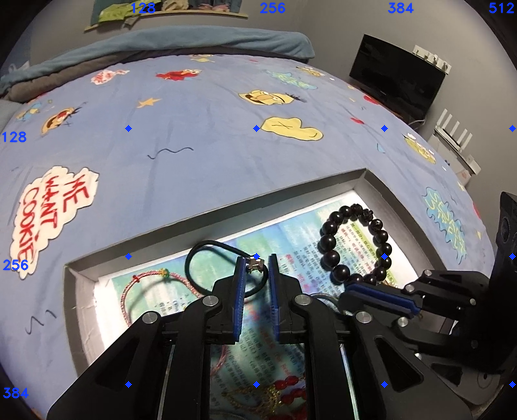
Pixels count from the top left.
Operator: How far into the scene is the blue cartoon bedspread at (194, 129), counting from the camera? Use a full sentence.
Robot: In camera coordinates, the blue cartoon bedspread at (194, 129) has a depth of 24.7 centimetres.
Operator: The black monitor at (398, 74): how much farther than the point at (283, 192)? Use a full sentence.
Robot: The additional distance from the camera to the black monitor at (398, 74), beyond the point at (283, 192), is 71.6 centimetres.
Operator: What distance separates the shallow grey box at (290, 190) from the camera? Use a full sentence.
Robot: The distance between the lens and the shallow grey box at (290, 190) is 15.8 centimetres.
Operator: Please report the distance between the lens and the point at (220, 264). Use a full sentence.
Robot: The camera is separated from the point at (220, 264) by 14.2 centimetres.
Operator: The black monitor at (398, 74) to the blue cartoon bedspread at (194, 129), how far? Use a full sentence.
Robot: Taking depth into account, the black monitor at (398, 74) and the blue cartoon bedspread at (194, 129) are 150.1 centimetres apart.
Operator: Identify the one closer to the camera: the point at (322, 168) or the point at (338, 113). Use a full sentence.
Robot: Weighing the point at (322, 168) against the point at (338, 113) for camera distance, the nearer is the point at (322, 168).
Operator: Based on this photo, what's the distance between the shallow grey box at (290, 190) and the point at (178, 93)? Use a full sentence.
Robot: A straight line from the shallow grey box at (290, 190) to the point at (178, 93) would be 33.9 centimetres long.
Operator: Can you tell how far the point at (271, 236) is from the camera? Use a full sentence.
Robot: From the lens, the point at (271, 236) is about 16.3 centimetres away.
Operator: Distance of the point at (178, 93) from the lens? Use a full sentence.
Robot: The point at (178, 93) has a depth from the camera of 32.8 centimetres.
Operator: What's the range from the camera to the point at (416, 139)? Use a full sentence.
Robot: From where the picture was taken, the point at (416, 139) is about 47.7 centimetres away.
